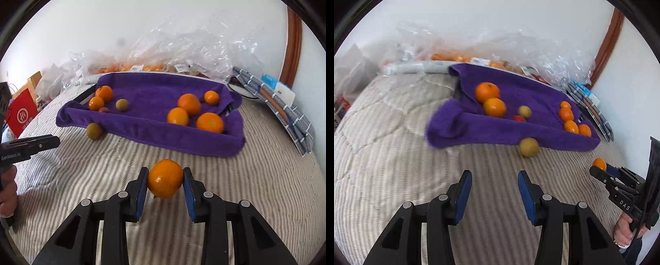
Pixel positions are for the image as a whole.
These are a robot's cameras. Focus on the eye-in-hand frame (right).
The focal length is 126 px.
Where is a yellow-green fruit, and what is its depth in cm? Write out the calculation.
Pixel: (529, 147)
Edge pixels: (525, 138), (533, 157)
Size in the image = sqrt((533 - 525)^2 + (157 - 138)^2) = 21 px
Physical size: about 2.8 cm
Distance from the camera = focal length * physical size / size in the image = 126 * 2.8 / 21 = 16.8 cm
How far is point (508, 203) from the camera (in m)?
0.122
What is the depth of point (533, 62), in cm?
36.0
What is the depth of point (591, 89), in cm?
54.6
